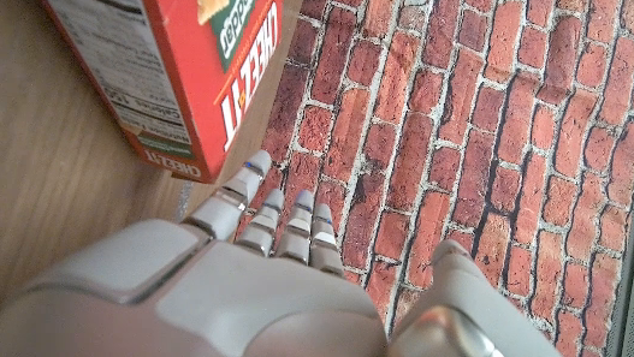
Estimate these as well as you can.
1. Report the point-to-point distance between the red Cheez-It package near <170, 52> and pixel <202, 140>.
52 millimetres
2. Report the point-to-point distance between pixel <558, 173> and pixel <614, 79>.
239 millimetres
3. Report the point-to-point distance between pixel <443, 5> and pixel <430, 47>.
99 millimetres
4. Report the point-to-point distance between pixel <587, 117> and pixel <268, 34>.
759 millimetres
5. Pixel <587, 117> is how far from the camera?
598 millimetres
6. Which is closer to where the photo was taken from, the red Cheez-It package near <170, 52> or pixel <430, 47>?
The red Cheez-It package near <170, 52>
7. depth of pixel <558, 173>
590 millimetres
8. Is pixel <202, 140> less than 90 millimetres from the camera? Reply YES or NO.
NO
